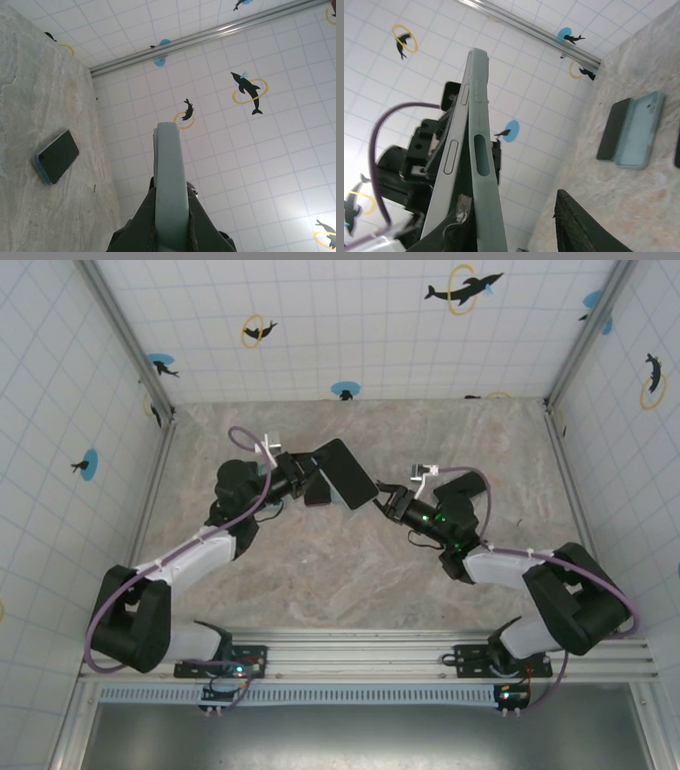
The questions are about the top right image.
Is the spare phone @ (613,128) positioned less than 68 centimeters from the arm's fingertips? Yes.
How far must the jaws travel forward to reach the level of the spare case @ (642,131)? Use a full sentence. The gripper's remaining advance to be level with the spare case @ (642,131) is 26.2 centimeters.
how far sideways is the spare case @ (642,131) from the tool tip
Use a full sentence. Relative to the jaws, the side-to-side position of the spare case @ (642,131) is 22.9 centimeters to the right.
